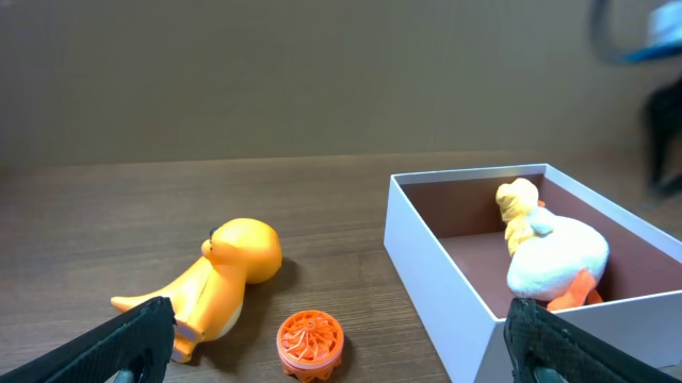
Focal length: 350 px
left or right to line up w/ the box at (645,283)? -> Looks like right.
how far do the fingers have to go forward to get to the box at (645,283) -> 6.2 in from the fingertips.
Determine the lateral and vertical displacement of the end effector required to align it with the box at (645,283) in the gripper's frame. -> The gripper should go 10.2 in right and 5.0 in down.
